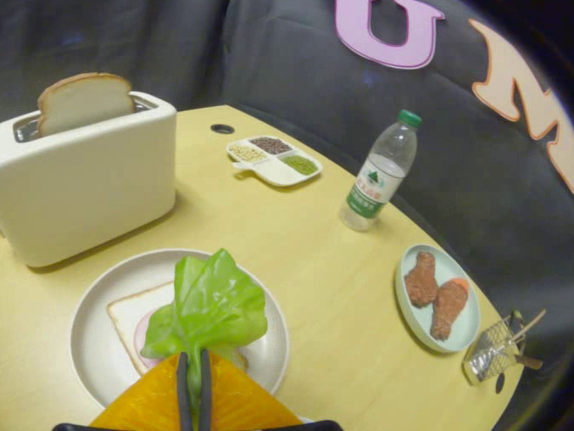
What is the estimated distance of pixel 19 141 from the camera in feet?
0.49

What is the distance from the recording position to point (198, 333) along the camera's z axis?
127mm

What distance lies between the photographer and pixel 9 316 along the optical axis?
0.16 metres

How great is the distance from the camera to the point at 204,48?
2.258ft

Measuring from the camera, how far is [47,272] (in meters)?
0.22

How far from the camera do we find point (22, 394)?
0.11m

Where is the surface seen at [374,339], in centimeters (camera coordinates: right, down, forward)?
(12.2, 16.8, 30.8)

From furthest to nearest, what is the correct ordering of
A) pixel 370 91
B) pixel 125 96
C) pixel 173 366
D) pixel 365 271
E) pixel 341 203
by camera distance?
1. pixel 370 91
2. pixel 341 203
3. pixel 365 271
4. pixel 125 96
5. pixel 173 366

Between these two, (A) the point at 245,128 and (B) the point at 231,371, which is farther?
(A) the point at 245,128

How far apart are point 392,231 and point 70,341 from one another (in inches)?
19.94

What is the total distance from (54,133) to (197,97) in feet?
2.45

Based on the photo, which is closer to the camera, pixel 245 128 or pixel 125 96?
pixel 125 96

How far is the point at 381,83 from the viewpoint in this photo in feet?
1.80

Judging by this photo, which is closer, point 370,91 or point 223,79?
point 370,91

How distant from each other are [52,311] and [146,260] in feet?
0.41

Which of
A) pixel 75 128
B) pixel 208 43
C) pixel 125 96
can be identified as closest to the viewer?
pixel 75 128

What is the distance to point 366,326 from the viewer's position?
1.047 ft

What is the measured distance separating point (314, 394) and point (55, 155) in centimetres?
35.4

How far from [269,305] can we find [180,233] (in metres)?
0.15

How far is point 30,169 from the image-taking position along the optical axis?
0.475 feet

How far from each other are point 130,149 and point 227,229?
0.596 ft

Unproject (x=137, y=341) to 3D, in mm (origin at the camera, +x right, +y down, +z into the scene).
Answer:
(-120, 122, 186)

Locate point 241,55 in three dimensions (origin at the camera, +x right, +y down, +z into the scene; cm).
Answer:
(-8.6, -55.1, 69.7)
